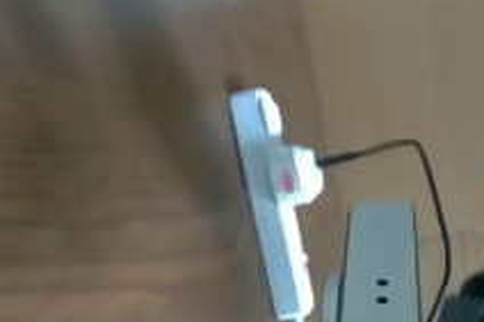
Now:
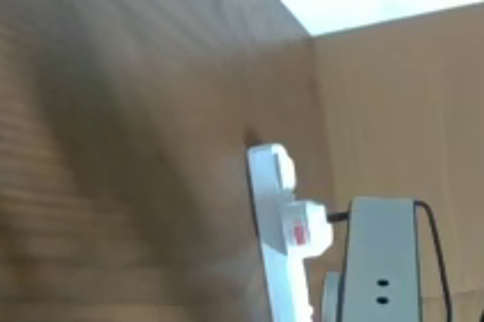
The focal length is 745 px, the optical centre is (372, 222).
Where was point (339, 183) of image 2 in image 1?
[329, 125]
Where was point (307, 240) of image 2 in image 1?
[296, 188]
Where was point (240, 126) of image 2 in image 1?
[221, 72]
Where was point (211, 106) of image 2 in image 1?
[187, 52]
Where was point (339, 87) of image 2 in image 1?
[324, 28]
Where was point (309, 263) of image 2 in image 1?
[300, 211]
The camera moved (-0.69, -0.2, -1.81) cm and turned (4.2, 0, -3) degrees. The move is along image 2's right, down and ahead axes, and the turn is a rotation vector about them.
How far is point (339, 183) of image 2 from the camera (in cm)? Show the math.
Match in image 1: (329, 125)
Lens distortion: small
Without the rotation = (329, 125) rotated by (-4.2, 0, 3) degrees = (333, 178)
Shift in x = 333 - 339 = -6 px, too small to triangulate
Depth by eye ≈ 110.6 cm
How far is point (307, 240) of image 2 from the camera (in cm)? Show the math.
Match in image 1: (296, 188)
Lens distortion: small
Without the rotation = (296, 188) rotated by (-4.2, 0, 3) degrees = (297, 239)
Shift in x = 297 - 307 = -10 px
Pixels from centre = 297 - 372 = -75 px
Depth = (focal length · move right - pixels from centre · move ahead) / shift = (745 · (-0.69) - (-75) · (-1.81)) / (-10) = (-514.05 - 135.75) / (-10) = -649.8 / (-10) = 65.0 cm
